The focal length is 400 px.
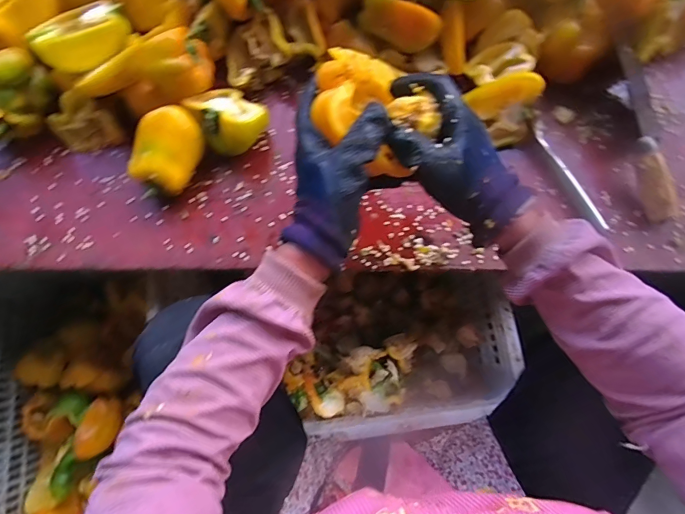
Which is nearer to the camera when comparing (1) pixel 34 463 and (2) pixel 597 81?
(2) pixel 597 81

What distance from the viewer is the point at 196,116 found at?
0.48 meters

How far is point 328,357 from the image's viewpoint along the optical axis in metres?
0.64

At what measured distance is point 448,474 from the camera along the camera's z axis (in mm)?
459

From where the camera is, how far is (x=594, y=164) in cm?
52.6

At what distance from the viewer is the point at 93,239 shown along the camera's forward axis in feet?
1.62

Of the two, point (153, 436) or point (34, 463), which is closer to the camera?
point (153, 436)

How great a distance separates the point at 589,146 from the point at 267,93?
443 mm

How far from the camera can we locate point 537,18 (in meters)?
0.50

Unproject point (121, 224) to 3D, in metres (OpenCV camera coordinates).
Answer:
(-0.279, -0.041, 0.499)

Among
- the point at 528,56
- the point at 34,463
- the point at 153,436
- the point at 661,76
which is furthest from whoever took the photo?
the point at 34,463

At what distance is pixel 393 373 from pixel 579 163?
0.39 metres

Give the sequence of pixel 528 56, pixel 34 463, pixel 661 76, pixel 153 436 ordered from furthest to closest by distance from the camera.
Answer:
pixel 34 463 > pixel 661 76 > pixel 528 56 > pixel 153 436

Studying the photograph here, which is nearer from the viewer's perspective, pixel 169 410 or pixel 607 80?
pixel 169 410

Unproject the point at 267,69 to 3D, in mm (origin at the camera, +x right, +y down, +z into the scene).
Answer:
(-100, -252, 531)

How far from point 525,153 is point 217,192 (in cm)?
40.1

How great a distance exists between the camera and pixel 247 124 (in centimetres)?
47.6

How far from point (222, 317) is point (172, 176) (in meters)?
0.24

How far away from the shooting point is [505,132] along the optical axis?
0.50 meters

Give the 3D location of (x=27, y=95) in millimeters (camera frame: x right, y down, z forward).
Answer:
(-396, -204, 499)

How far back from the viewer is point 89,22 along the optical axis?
0.46 meters

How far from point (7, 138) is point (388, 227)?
1.651 feet

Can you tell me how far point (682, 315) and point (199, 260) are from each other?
1.577 feet
